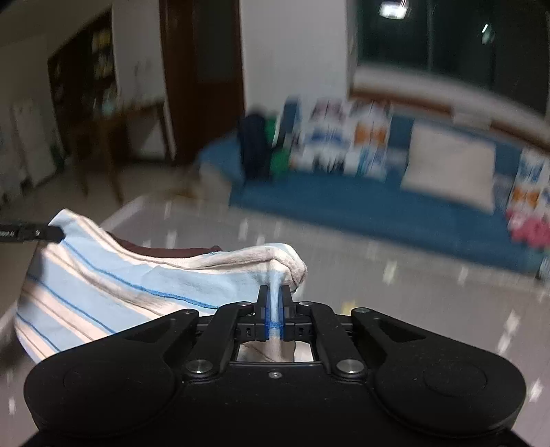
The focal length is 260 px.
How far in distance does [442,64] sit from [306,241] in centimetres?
238.2

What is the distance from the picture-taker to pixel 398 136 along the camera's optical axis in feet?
4.63

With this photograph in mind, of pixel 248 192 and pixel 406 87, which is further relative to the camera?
pixel 406 87

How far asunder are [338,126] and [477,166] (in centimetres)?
90.4

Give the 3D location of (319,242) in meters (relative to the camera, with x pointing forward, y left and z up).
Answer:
(0.445, -0.075, -0.022)

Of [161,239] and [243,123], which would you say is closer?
[161,239]

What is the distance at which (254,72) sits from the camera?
67.35 inches

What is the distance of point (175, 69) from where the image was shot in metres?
1.96

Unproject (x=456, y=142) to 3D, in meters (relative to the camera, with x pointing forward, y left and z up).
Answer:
(1.212, -1.085, 0.527)

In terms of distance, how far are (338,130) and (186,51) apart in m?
1.76

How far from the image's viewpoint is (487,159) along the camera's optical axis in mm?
1139

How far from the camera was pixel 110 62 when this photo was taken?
220.6 cm

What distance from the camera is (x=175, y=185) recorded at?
7.264 feet

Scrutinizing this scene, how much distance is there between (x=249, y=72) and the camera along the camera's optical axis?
1.73 metres

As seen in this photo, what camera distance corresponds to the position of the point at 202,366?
0.06 meters

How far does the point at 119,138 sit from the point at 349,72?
104.54 inches

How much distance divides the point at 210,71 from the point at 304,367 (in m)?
2.60

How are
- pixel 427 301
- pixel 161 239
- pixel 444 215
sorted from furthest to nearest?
pixel 444 215 → pixel 161 239 → pixel 427 301

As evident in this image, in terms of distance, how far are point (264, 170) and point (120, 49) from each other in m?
2.44

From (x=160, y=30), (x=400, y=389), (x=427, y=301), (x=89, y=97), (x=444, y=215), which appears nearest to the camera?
(x=400, y=389)

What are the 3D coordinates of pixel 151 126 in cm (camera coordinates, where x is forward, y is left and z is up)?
(234.7, 131.8, 109.7)

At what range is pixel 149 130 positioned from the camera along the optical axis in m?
2.40

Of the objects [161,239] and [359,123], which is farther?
[359,123]
